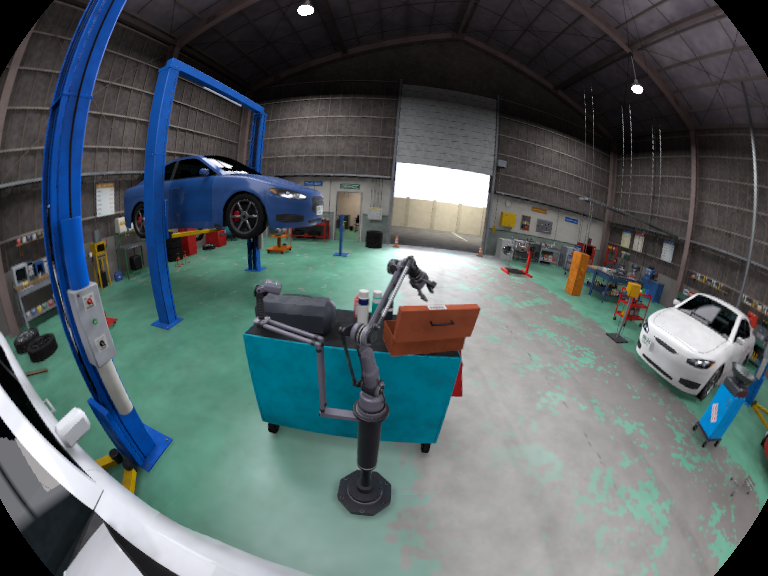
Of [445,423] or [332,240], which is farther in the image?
[332,240]

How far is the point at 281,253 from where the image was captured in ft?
25.814

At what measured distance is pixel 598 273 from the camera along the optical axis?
617.7cm

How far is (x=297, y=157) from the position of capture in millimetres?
9945

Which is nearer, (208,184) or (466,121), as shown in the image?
(208,184)

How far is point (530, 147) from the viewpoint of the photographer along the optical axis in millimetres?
9277

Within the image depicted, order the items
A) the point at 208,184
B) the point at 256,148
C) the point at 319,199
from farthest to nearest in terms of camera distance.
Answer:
1. the point at 256,148
2. the point at 319,199
3. the point at 208,184

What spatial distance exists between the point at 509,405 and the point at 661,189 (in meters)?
12.276

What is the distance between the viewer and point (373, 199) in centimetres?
1045.2

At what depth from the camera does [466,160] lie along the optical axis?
379.70 inches

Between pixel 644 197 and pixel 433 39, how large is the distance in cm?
1159.1

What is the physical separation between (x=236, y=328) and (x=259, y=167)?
4012 millimetres

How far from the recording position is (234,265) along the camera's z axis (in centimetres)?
633.7

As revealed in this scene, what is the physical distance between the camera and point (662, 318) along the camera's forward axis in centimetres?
267.0

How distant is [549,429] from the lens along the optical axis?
6.398 feet

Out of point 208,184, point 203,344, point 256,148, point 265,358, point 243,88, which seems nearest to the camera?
point 265,358

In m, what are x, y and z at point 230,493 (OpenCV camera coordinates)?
(-1.046, 1.401, 1.195)

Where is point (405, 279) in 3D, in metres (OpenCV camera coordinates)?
(0.514, -0.203, 6.296)

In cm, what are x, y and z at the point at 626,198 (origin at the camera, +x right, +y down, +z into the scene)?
(1173.6, -433.1, 841.2)

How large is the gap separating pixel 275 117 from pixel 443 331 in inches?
482.41

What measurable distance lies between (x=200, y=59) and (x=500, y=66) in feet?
39.649

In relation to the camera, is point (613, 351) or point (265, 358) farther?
point (613, 351)

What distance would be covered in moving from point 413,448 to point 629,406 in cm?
282.0
